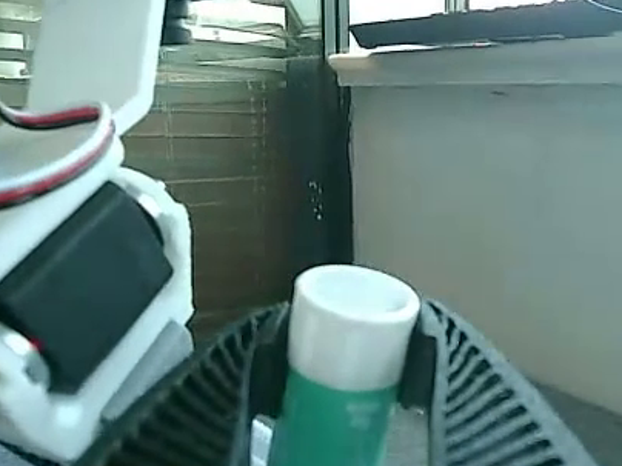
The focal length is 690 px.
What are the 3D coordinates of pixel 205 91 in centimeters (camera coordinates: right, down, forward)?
(-10.2, -13.8, 67.9)

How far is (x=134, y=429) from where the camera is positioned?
0.305 ft

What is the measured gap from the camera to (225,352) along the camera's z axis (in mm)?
112

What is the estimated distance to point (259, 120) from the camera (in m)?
0.710

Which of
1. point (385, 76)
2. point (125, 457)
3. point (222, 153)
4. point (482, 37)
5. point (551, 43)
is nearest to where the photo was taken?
point (125, 457)

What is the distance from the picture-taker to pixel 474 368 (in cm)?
10.7

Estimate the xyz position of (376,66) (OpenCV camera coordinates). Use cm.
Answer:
(5.9, -15.2, 62.5)

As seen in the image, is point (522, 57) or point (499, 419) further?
point (522, 57)

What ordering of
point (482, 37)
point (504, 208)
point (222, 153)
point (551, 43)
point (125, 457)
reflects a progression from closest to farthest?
point (125, 457), point (551, 43), point (482, 37), point (504, 208), point (222, 153)

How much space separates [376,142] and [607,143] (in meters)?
0.268

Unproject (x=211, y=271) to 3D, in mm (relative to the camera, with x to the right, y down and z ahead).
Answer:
(-98, 38, 711)

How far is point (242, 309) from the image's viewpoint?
73.5 cm

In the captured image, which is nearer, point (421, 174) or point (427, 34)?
point (427, 34)

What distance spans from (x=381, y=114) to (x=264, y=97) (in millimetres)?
122

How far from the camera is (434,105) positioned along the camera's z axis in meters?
0.614

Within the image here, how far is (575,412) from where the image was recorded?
50.1 centimetres

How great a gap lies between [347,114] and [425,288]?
19.9 cm

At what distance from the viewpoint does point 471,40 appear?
1.697 feet

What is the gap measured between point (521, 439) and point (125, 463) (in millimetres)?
50

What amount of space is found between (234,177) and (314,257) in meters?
0.123

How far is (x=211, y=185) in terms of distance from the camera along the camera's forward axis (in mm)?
695

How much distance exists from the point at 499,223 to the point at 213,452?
50.8 cm
